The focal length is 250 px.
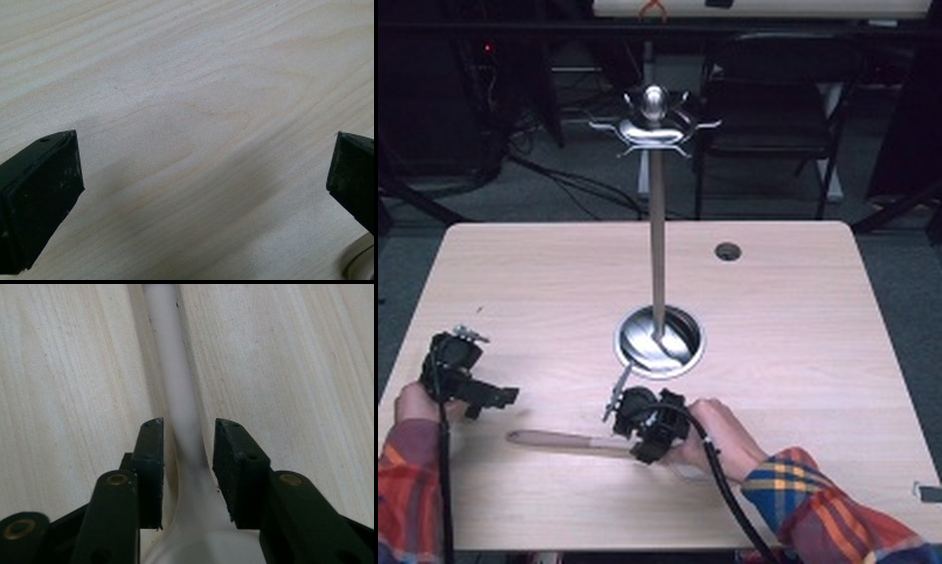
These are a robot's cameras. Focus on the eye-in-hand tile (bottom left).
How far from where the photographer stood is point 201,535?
0.101 m

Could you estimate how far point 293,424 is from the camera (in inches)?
5.27

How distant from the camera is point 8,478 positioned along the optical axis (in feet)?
0.389

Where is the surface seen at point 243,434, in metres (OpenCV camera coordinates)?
(0.019, 0.004, 0.086)

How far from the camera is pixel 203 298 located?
0.129 metres

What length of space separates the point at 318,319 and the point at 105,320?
10.8 centimetres

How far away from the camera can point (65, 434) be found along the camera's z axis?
12.1cm

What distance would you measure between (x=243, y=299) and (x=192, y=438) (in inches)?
3.19

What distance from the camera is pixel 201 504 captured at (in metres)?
0.100

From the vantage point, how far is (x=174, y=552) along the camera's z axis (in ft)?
0.329

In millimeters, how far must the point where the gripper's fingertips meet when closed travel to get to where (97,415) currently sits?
47

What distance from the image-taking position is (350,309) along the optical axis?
13.7 cm

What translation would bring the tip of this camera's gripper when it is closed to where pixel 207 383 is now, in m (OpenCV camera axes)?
(0.010, -0.027, 0.016)

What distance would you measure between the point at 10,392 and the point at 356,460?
0.179 meters

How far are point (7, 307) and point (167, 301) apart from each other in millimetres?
79

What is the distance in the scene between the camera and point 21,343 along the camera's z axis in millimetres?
119

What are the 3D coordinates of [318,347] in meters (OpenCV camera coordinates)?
(0.067, -0.039, 0.135)

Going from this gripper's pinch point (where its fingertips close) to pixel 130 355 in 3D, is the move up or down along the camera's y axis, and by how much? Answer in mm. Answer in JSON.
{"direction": "up", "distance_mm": 41}

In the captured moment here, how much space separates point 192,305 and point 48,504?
123mm

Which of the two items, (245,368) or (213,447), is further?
(245,368)

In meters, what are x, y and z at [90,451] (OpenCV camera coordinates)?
(-0.048, 0.014, 0.123)

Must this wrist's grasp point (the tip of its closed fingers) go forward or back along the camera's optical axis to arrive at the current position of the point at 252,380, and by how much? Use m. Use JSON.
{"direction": "forward", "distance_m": 0.019}

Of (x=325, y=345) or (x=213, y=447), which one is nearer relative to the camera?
(x=213, y=447)

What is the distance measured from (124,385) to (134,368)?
0.40 inches
